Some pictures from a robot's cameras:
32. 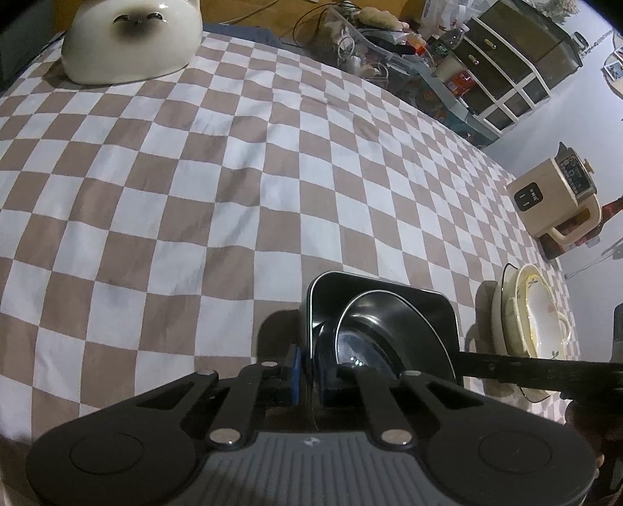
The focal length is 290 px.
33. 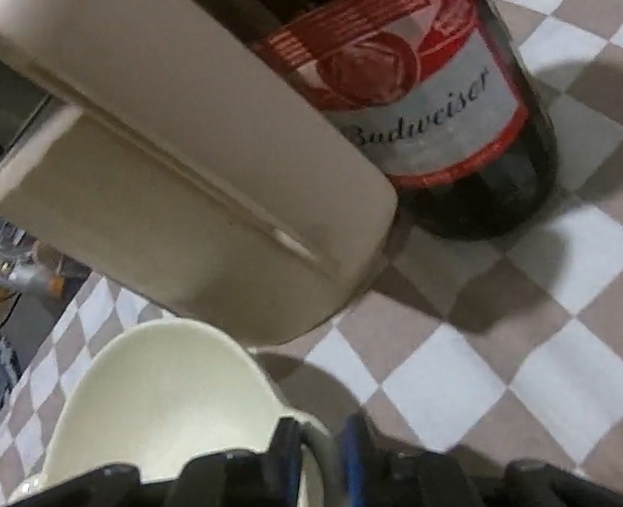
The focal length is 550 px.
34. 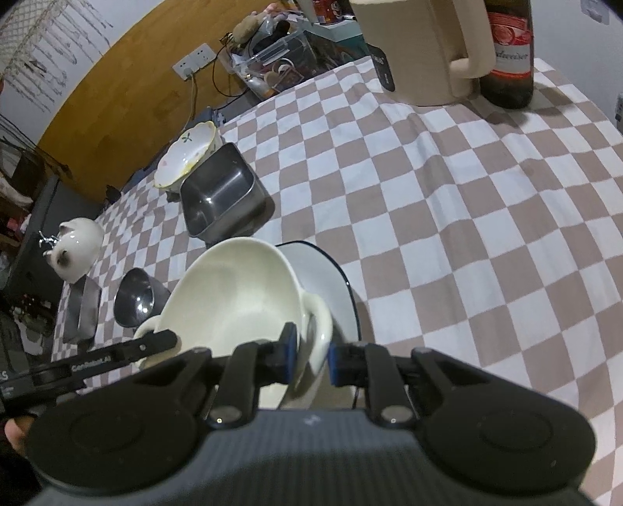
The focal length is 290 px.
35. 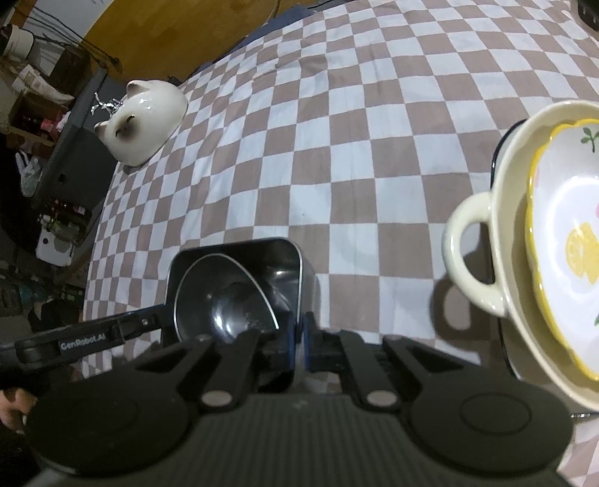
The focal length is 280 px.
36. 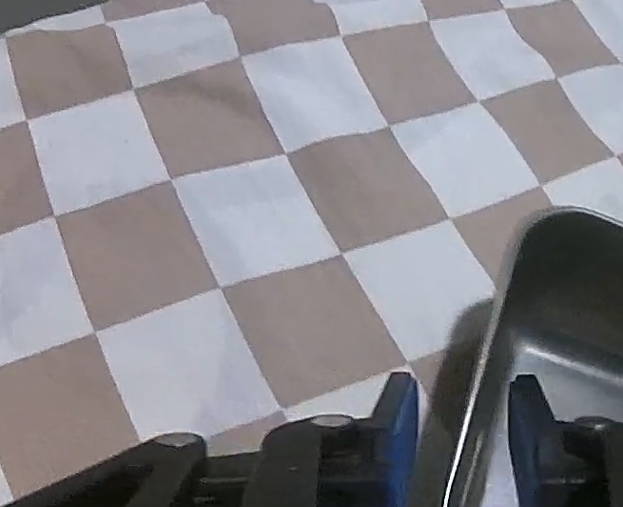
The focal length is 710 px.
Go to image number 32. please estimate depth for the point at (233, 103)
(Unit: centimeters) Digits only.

26.0

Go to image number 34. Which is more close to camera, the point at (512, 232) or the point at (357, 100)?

point at (512, 232)

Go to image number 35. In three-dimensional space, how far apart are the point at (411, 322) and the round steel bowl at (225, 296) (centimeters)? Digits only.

13.8

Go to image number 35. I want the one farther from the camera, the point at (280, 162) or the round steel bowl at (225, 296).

point at (280, 162)

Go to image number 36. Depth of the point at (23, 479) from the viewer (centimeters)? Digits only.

16.8

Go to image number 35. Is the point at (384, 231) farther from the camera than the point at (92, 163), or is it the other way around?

point at (92, 163)

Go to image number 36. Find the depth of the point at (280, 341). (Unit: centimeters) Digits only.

19.6

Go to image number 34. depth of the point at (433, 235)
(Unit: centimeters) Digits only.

23.4

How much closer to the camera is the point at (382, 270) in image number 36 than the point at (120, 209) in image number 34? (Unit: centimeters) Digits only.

36.2

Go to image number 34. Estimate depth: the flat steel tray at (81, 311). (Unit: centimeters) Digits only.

39.5

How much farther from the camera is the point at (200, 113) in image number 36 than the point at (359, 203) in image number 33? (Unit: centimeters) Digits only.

7.7

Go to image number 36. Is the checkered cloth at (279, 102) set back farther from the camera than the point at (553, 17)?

no

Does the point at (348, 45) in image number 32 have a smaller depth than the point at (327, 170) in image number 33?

no

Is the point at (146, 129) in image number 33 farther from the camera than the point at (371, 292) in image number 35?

no

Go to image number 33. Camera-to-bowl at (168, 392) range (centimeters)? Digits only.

21.4

